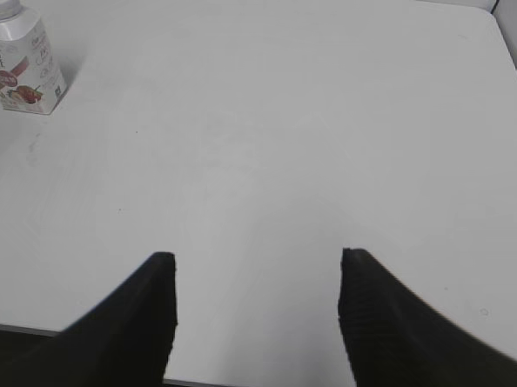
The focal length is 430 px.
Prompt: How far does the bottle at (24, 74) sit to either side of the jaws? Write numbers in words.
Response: twenty-one centimetres to the left

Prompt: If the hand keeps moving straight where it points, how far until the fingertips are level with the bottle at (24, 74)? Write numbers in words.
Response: thirty centimetres

